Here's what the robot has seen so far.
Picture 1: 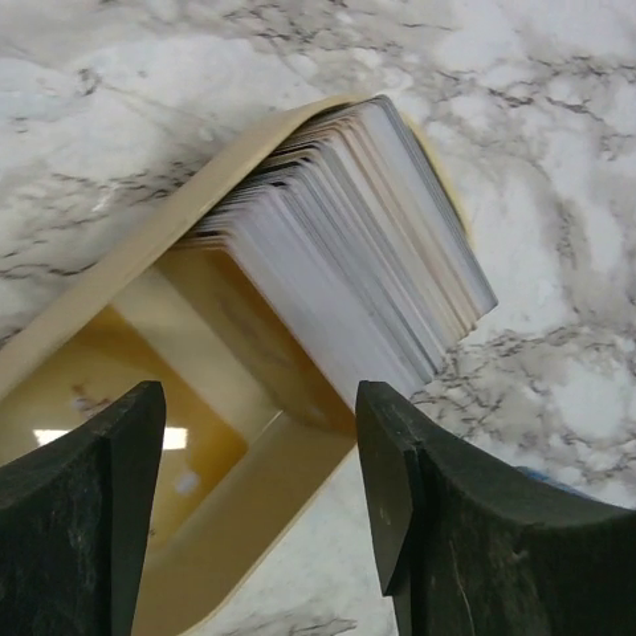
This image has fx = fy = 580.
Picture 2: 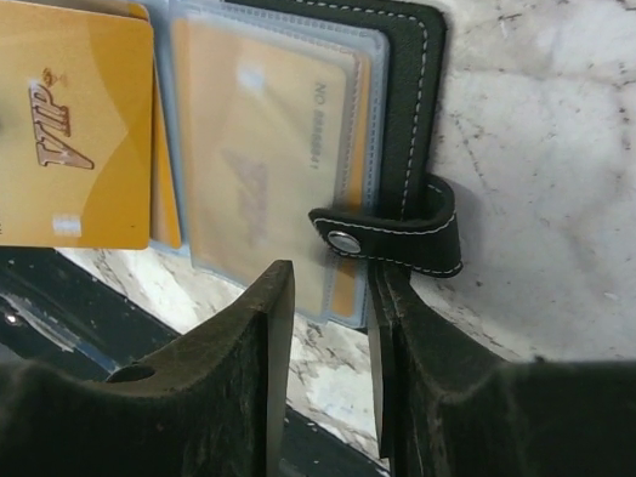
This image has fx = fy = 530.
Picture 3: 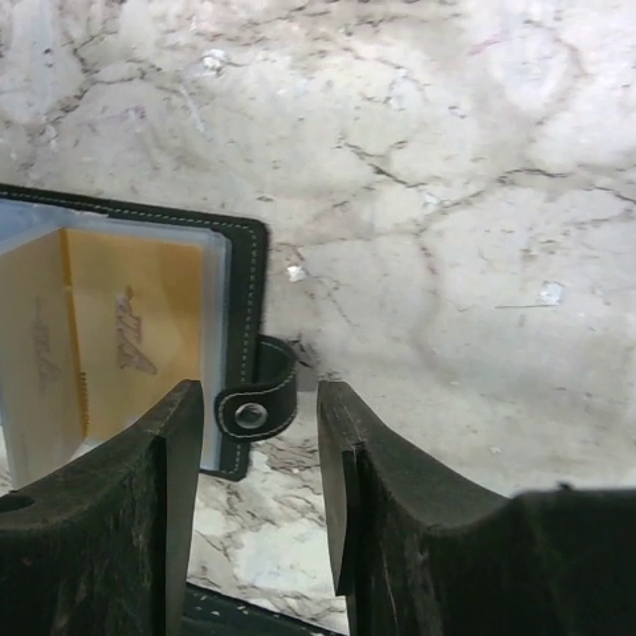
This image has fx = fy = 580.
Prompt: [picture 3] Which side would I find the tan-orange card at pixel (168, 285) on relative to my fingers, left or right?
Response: Left

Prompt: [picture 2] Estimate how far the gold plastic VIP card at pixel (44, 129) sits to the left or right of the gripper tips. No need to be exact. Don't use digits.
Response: Eight centimetres to the left

